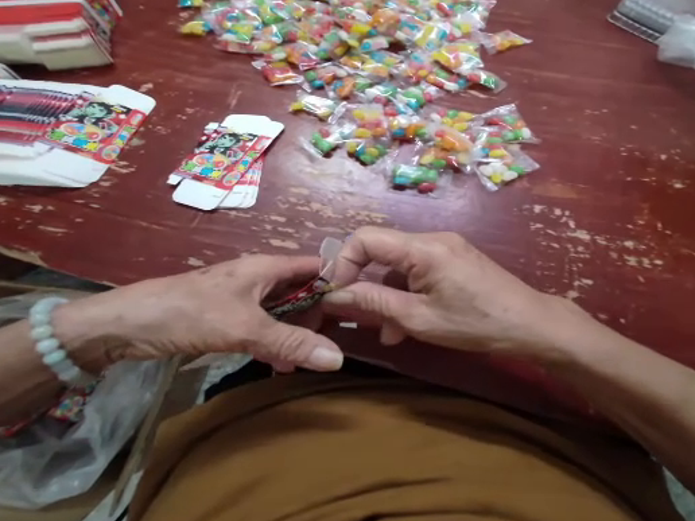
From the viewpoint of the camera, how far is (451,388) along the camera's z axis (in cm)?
33.4

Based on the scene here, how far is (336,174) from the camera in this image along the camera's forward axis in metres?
0.387

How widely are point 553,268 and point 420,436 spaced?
18.8 centimetres

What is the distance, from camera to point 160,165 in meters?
0.398

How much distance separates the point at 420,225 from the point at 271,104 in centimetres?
23.0

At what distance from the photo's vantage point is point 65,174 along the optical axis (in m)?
0.384

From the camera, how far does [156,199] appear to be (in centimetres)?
38.5

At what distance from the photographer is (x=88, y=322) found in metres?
0.221

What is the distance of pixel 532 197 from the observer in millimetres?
373

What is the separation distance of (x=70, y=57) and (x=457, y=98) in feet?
1.374

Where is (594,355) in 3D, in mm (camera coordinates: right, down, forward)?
(117, 56, 217)

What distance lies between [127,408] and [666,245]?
77.9cm

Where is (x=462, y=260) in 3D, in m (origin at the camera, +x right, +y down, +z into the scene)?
(0.060, -0.001, 0.228)

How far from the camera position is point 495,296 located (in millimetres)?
224

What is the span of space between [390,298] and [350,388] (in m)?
0.134

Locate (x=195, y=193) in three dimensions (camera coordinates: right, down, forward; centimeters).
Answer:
(-13.4, -8.1, 38.0)

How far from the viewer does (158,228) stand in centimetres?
37.7

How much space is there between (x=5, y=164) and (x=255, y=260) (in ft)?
0.932
